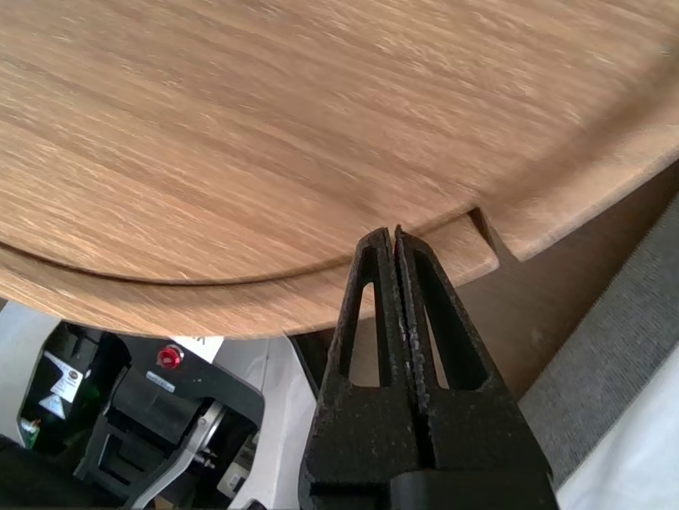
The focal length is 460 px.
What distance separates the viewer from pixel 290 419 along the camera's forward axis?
2.010 ft

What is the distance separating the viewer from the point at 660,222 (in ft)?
1.812

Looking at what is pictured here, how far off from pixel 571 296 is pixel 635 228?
0.447 feet

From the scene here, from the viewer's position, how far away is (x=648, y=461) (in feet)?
1.207

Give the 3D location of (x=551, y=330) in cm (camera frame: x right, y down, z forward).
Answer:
(34.7, 12.3, 73.6)

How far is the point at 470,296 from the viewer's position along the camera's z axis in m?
0.770

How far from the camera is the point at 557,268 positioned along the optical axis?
0.710 metres

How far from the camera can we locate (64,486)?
0.472m

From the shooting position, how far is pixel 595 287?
69.7 cm

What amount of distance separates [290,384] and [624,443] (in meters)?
0.396

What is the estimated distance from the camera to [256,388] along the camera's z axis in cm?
62.6

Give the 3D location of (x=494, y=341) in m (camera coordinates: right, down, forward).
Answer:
(0.266, 0.148, 0.774)

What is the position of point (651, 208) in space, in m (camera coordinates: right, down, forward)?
(0.447, -0.066, 0.641)

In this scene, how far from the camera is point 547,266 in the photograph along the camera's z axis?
0.714m
